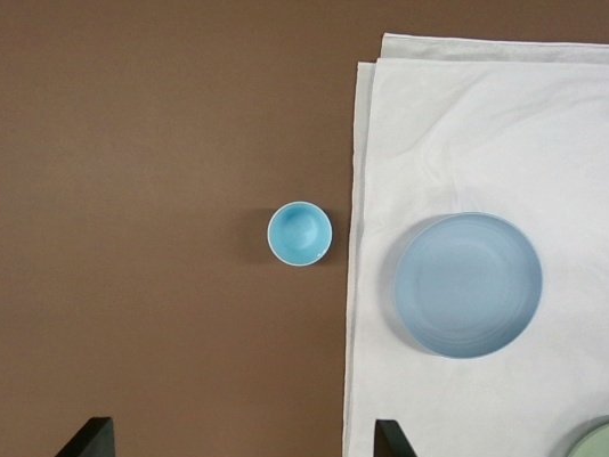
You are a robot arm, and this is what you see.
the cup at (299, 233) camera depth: 59.4cm.
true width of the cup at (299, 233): 8.5cm.
